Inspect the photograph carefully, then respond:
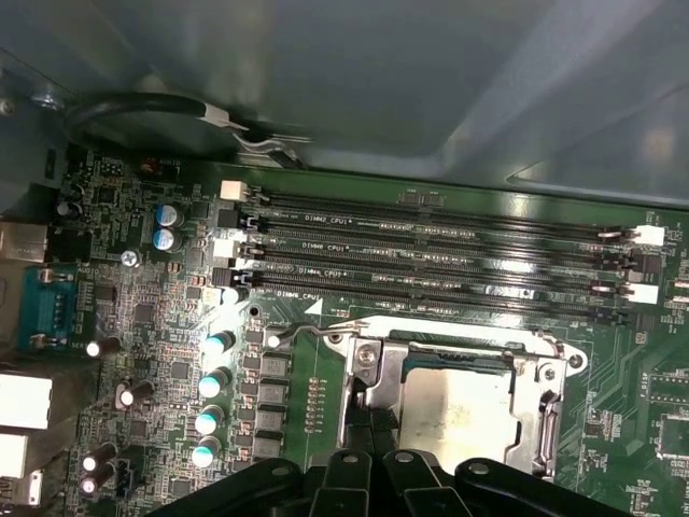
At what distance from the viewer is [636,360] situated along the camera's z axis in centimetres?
16.8

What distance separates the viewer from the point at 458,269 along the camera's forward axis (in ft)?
0.543

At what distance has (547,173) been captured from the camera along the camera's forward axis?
14.5 centimetres

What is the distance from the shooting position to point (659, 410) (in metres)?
0.168

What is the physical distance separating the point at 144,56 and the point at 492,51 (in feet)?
0.238

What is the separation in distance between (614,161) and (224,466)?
173 millimetres

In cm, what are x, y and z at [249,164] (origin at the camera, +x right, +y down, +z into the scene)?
(-3.7, -3.9, 16.5)

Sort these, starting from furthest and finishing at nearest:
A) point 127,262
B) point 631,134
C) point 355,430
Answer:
point 127,262 > point 355,430 > point 631,134

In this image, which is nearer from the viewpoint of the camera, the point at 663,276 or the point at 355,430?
the point at 355,430

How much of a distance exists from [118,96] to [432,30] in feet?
0.260

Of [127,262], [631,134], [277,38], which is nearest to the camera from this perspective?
[277,38]

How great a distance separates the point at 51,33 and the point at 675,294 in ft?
0.709

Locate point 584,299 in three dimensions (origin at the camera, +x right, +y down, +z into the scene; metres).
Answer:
(0.093, 0.014, 0.164)

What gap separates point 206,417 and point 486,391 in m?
0.105

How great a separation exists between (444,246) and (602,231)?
0.061 m

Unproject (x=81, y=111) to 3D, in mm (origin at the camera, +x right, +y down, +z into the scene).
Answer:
(-66, -38, 106)

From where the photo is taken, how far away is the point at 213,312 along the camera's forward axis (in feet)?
0.547

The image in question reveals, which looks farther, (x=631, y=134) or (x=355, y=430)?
(x=355, y=430)

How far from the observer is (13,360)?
147mm

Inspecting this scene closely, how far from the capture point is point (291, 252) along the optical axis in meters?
0.165

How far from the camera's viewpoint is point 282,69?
9.3 cm

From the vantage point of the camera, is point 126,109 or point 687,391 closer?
point 126,109

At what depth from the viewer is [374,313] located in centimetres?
16.6
